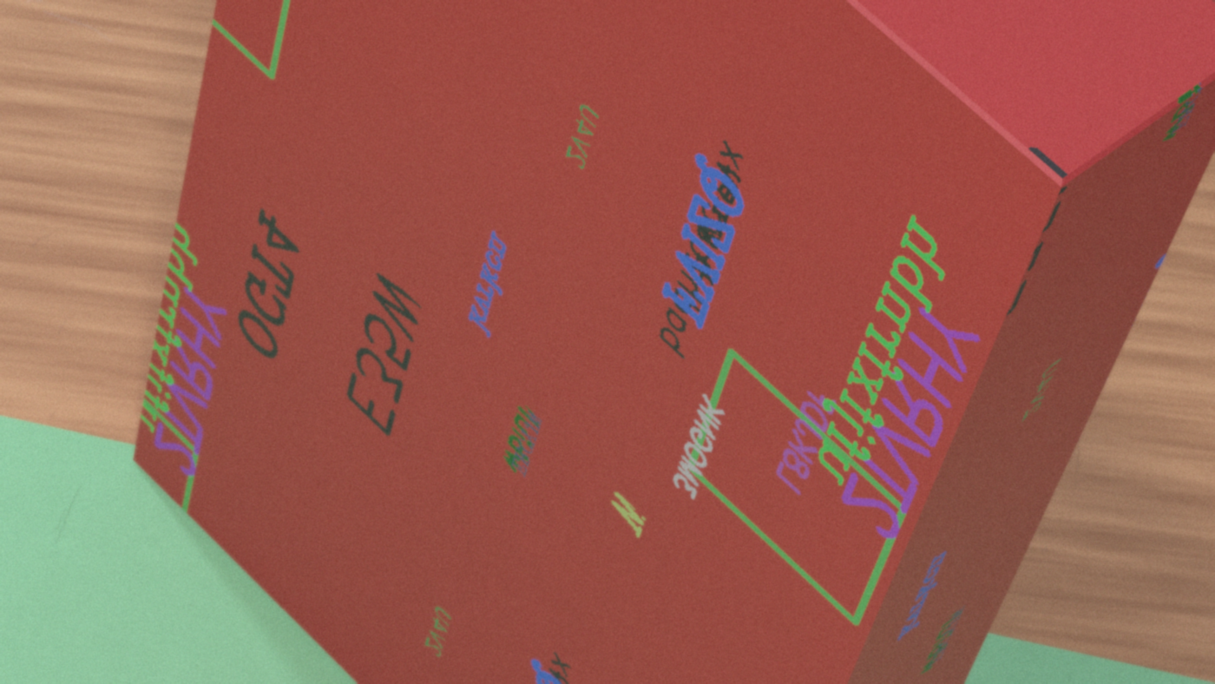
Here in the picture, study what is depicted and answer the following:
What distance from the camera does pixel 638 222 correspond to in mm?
780

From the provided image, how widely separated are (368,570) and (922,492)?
0.190m

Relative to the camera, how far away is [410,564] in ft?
2.952

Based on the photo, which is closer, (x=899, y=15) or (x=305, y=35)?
(x=899, y=15)

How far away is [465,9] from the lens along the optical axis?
30.97 inches

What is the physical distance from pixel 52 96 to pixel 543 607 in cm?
23.1

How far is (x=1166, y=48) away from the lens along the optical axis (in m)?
0.713

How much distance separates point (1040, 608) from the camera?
994 mm

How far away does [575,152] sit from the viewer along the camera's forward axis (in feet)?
2.570

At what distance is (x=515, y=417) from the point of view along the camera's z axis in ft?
2.762

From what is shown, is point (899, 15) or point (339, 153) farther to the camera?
point (339, 153)

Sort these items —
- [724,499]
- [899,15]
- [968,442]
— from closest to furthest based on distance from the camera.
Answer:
[899,15]
[968,442]
[724,499]

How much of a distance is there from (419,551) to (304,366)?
4.5 centimetres

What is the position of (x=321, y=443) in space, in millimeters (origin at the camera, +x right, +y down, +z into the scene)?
(-60, 21, 902)

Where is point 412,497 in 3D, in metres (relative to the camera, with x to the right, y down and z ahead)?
(-0.040, 0.032, 0.886)

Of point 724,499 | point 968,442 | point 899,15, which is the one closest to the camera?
point 899,15

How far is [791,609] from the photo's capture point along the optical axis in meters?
0.805

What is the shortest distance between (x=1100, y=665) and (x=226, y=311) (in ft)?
0.739

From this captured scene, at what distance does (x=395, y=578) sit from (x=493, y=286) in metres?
0.105

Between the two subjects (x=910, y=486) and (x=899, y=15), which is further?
(x=910, y=486)

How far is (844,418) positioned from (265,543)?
21.5 centimetres

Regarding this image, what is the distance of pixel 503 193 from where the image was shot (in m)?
0.807

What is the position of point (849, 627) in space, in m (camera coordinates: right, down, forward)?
(0.045, 0.053, 0.794)
